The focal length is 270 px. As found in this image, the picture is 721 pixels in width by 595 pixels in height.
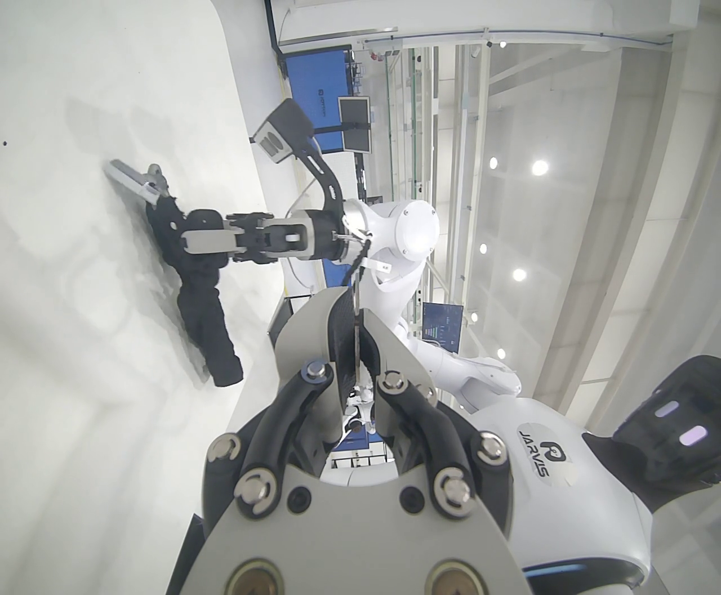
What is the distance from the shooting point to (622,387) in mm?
3522

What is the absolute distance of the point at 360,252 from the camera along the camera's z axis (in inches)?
11.85

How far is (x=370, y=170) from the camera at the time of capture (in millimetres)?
5088

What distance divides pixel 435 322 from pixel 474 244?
2214 mm

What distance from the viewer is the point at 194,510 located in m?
0.29

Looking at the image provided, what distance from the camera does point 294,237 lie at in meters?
0.27

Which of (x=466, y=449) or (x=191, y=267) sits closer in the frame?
(x=466, y=449)

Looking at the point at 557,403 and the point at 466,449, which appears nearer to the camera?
the point at 466,449

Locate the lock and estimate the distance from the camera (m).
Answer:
(132, 180), 0.227 m

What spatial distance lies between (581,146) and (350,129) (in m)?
3.00

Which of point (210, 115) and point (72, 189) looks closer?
point (72, 189)

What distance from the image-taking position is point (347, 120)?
2.24 meters

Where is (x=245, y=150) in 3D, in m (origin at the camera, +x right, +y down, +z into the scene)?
(-0.233, -0.335, 0.557)

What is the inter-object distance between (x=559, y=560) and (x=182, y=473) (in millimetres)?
437

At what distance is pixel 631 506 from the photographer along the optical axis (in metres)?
0.33

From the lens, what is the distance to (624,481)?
1.166 feet

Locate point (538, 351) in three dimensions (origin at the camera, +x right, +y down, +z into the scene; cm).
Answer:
(292.2, 68.3, 421.6)

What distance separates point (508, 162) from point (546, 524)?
504.9 cm

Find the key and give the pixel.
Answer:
(356, 337)
